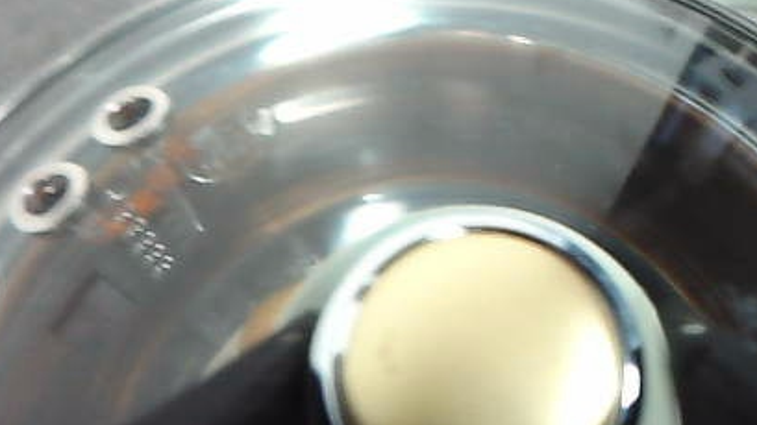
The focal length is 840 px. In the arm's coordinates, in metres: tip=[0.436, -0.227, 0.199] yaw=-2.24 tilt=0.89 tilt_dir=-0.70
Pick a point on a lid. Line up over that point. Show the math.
Lid: pixel (130, 224)
Going straight down, the gripper lands at: (494, 335)
Gap right in the image ≈ -0.084 m
Gap up in the image ≈ 0.045 m
Image right, in the arm's axes = (cos(yaw), sin(yaw)) = (cos(-2.24), sin(-2.24)) = (-0.620, -0.784)
Image up, in the arm's axes = (-sin(yaw), cos(yaw)) = (0.784, -0.620)
Move = gap right · image right + gap up · image up = -0.084 · (-0.620, -0.784) + 0.045 · (0.784, -0.620) = (0.087, 0.038) m
Target = tip + move = (0.436, -0.227) + (0.087, 0.038) = (0.523, -0.189) m
Length of the move = √(0.087² + 0.038²) = 0.095 m
Lined up before moving (within 0.02 m)? 0.095 ≥ 0.02, so no
